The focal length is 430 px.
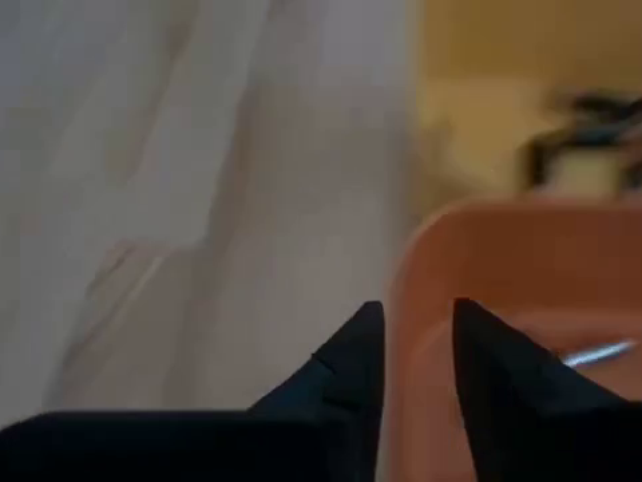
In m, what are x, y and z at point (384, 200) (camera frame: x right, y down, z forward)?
(0.033, -0.021, 0.221)

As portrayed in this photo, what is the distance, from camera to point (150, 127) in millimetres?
252

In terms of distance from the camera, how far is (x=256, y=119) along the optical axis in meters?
0.25

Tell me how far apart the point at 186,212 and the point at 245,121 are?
0.06 metres

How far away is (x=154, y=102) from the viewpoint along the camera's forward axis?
26.0 cm

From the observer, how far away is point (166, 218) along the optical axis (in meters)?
0.22

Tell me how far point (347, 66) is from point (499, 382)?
23.8 centimetres

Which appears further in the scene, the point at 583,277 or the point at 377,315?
the point at 583,277

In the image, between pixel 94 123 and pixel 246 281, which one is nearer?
pixel 246 281

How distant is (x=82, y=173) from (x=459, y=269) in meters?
0.20

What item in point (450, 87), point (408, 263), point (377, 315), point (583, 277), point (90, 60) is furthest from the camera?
point (90, 60)

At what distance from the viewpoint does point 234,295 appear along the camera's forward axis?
20.4cm

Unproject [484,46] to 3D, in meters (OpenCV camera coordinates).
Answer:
(0.086, -0.102, 0.220)

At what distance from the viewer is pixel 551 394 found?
0.06 m

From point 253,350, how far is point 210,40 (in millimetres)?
199

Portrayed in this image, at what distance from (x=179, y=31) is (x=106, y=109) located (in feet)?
0.24

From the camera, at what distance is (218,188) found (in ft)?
0.76

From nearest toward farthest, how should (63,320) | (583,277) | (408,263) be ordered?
1. (408,263)
2. (583,277)
3. (63,320)

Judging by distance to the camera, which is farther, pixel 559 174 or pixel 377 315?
pixel 559 174

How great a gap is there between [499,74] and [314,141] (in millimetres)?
111

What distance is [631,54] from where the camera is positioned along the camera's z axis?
228mm

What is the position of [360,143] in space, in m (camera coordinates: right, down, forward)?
(0.022, -0.053, 0.239)

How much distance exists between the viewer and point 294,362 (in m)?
0.19
